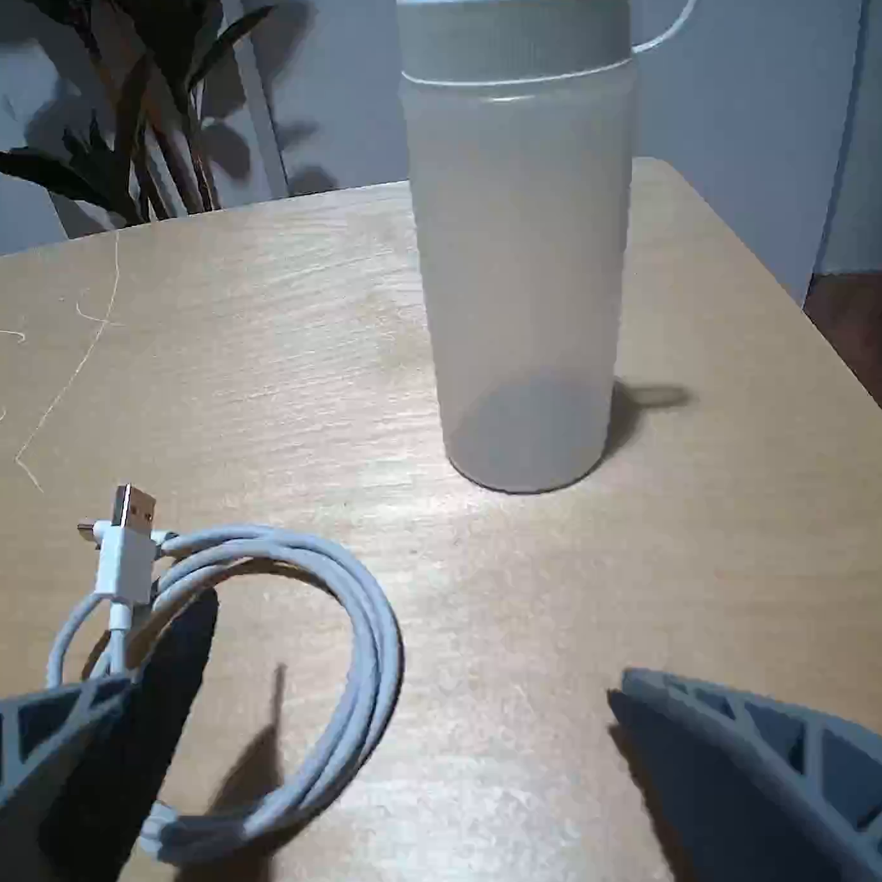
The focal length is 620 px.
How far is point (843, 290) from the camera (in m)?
1.591
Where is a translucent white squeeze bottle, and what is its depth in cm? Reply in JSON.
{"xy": [516, 55], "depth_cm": 10.3}
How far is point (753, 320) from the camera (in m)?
0.230
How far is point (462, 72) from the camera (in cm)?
10.8
